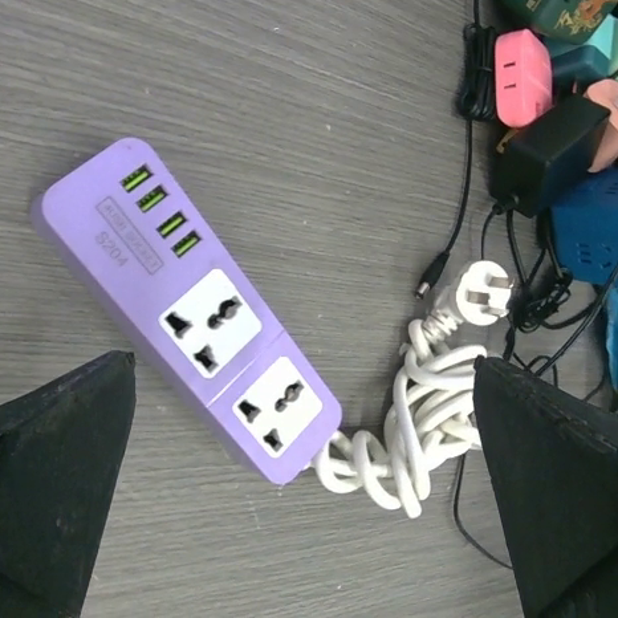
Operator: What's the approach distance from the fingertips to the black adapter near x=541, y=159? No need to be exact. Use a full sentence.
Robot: For the fingertips to be even with the black adapter near x=541, y=159, the arm must advance 19 centimetres.
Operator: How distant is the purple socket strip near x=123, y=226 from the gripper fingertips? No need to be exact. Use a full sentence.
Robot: The gap from the gripper tips to the purple socket strip is around 11 centimetres.
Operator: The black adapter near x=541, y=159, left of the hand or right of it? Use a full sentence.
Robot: Compared with the jaws, the black adapter near x=541, y=159 is off to the right.
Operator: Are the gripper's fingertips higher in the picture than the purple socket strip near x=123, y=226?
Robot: No.
